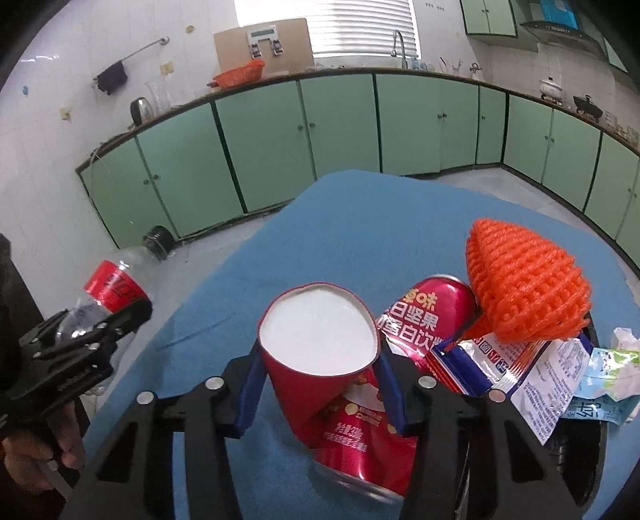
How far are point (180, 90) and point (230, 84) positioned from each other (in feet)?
1.971

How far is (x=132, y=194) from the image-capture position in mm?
1032

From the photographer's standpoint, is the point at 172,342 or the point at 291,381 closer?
the point at 291,381

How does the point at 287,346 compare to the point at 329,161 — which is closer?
the point at 287,346

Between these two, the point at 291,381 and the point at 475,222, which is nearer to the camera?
the point at 291,381

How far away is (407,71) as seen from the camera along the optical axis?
1.034 metres

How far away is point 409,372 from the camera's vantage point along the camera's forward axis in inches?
3.33

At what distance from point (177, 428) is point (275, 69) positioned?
1587 mm

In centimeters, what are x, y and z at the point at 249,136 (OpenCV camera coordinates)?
(-37.1, -71.0, 110.1)

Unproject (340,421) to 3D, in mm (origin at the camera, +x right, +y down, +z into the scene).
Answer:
(10, 73, 105)

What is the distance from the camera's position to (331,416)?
10.9 cm

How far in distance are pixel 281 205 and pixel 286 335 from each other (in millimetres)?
1412

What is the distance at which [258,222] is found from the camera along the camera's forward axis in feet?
4.636

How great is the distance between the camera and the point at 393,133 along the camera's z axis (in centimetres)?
129.9

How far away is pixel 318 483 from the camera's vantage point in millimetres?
112

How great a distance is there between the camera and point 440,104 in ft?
3.939

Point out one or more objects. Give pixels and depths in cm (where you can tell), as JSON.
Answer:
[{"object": "orange foam net", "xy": [524, 288]}, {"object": "red paper cup", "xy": [320, 352], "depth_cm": 9.6}, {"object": "blue-white wrapper", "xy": [516, 372], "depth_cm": 9.1}, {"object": "red drink can", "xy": [424, 316], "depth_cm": 14.5}]

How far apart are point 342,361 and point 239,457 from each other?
0.119 meters
